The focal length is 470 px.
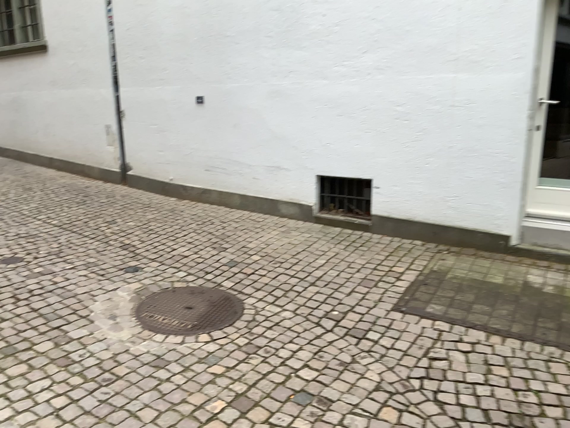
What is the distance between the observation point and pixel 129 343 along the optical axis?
2758 mm

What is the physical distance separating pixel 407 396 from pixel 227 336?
111 cm

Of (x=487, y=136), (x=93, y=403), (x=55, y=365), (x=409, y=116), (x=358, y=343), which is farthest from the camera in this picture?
(x=409, y=116)

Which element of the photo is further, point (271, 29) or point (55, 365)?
point (271, 29)

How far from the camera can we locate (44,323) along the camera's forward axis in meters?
2.91

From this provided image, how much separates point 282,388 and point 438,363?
889 mm

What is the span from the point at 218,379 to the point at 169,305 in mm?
983

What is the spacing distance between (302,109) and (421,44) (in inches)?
50.1

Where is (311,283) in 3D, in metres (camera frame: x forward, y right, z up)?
(3.64, 0.24, -0.53)

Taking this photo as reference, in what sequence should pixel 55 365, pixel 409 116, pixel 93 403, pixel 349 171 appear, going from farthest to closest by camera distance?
pixel 349 171 > pixel 409 116 > pixel 55 365 > pixel 93 403

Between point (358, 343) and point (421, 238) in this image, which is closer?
point (358, 343)

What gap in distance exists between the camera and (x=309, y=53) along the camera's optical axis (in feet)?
15.0

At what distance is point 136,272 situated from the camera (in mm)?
3816

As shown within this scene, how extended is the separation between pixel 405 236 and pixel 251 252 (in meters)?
1.44

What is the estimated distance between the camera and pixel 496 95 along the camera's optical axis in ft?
12.3

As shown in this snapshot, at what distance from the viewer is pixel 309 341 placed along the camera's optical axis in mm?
2855

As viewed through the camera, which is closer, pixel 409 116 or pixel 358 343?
pixel 358 343

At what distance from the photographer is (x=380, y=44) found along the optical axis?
419 cm

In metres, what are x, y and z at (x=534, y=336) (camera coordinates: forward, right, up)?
(2.81, 1.51, -0.73)

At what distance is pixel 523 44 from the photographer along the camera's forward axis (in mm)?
3596

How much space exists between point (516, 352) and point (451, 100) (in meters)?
2.15

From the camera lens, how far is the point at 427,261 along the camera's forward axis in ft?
12.8

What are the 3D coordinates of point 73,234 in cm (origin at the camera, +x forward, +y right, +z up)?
(457, -199, -19)
